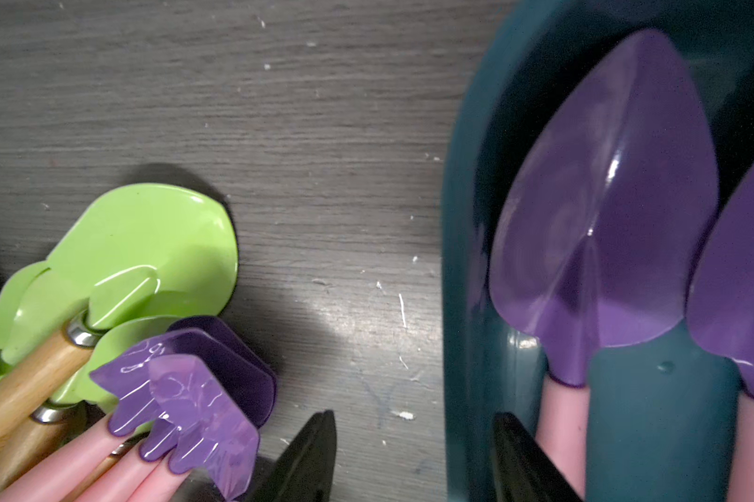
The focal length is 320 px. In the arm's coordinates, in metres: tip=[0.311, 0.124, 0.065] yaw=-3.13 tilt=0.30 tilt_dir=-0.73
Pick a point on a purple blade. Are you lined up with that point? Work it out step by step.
Purple blade: at (611, 197)
Going straight down, the gripper lands at: (446, 333)
Error right in the picture ≈ 0.051 m
Error up in the picture ≈ 0.063 m
Picture right, in the arm's axes = (cos(yaw), sin(yaw)) = (cos(-3.13), sin(-3.13)) = (-1.000, -0.012)
Picture up, in the arm's axes = (-sin(yaw), cos(yaw)) = (0.012, -1.000)
Move = error right × picture right + error up × picture up = 0.051 × (-1.000, -0.012) + 0.063 × (0.012, -1.000) = (-0.050, -0.064) m
New position = tip + move = (0.311, 0.124) + (-0.050, -0.064) = (0.261, 0.060) m
Distance to move = √((-0.050)² + (-0.064)²) = 0.081 m
Lined up (within 0.02 m)? 0.081 ≥ 0.02, so no
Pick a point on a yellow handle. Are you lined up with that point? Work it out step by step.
Yellow handle: at (49, 365)
Going straight down, the gripper lands at: (446, 333)
Error right in the picture ≈ -0.209 m
Error up in the picture ≈ -0.029 m
Picture right, in the arm's axes = (cos(yaw), sin(yaw)) = (cos(-3.13), sin(-3.13)) = (-1.000, -0.012)
Picture up, in the arm's axes = (-sin(yaw), cos(yaw)) = (0.012, -1.000)
Move = error right × picture right + error up × picture up = -0.209 × (-1.000, -0.012) + (-0.029) × (0.012, -1.000) = (0.209, 0.032) m
New position = tip + move = (0.311, 0.124) + (0.209, 0.032) = (0.520, 0.156) m
Distance to move = √(0.209² + 0.032²) = 0.211 m
Lined up (within 0.02 m)? 0.211 ≥ 0.02, so no
